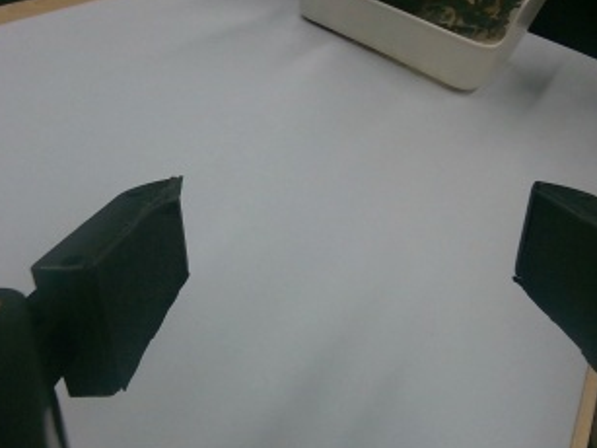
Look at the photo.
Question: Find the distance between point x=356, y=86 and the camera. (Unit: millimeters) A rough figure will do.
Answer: 379

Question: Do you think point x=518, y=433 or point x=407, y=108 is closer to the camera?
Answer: point x=518, y=433

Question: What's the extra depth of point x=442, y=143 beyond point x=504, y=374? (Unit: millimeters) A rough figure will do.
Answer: 128

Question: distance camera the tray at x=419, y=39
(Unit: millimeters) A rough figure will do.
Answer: 383

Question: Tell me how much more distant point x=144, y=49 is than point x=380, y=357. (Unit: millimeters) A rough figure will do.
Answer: 165

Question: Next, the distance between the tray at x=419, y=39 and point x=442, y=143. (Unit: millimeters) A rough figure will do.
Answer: 113

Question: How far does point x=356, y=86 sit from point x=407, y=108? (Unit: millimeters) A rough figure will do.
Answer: 50

